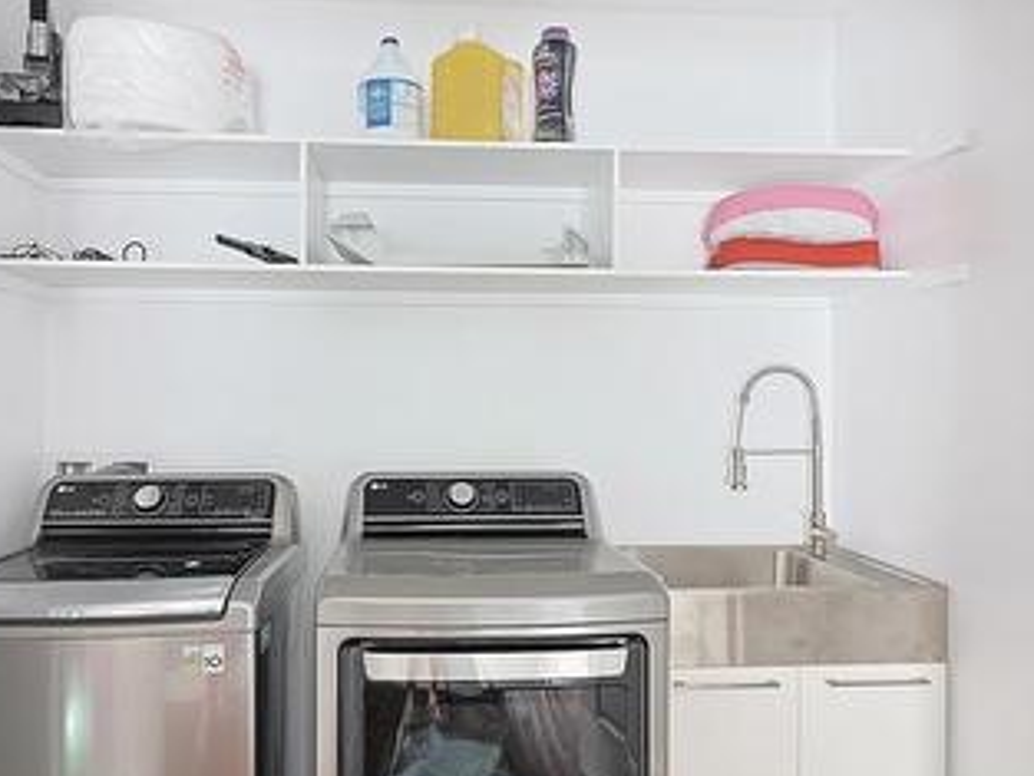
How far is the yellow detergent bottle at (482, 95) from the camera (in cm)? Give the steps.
Endpoints: (477, 35), (477, 142)
Real span ≈ 23.8 cm
Apparent span = 142 - 35 = 107 px
Focal length ≈ 880 px
Distance from the camera = focal length · real span / apparent span = 880 · 23.8 / 107 = 195.7 cm
